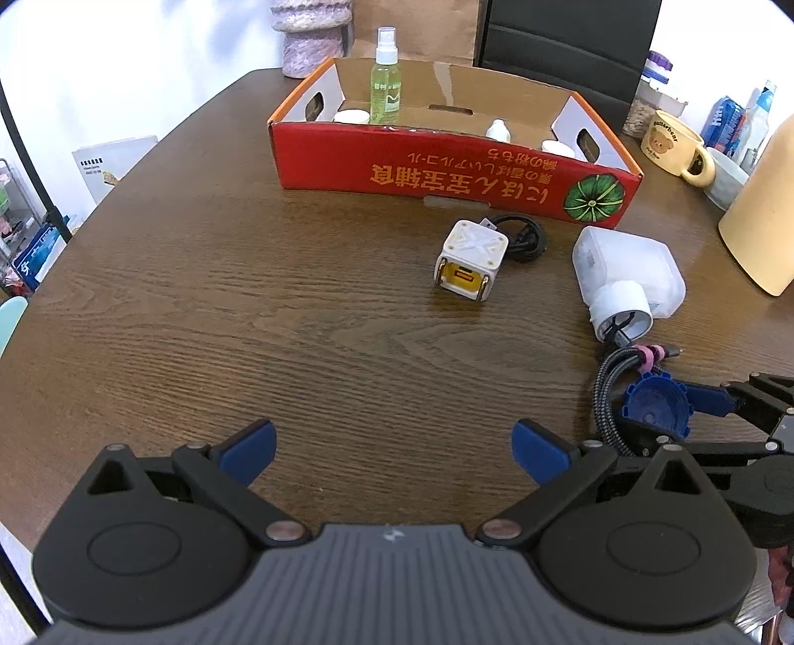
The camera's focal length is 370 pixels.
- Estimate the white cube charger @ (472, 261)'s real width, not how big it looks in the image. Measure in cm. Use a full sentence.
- The breadth of the white cube charger @ (472, 261) is about 3.9 cm.
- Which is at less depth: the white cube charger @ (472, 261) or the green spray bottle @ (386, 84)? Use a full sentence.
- Measured from the camera, the closer of the white cube charger @ (472, 261) and the green spray bottle @ (386, 84) is the white cube charger.
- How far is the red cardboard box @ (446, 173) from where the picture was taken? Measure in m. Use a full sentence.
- From the lens, the red cardboard box @ (446, 173) is about 0.288 m away.
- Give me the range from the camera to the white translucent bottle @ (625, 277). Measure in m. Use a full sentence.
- The estimated depth of the white translucent bottle @ (625, 277) from the camera is 0.226 m.
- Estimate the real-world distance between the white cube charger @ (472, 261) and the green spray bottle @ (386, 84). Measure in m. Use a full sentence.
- distance from the white cube charger @ (472, 261) to the green spray bottle @ (386, 84) is roughly 0.238 m
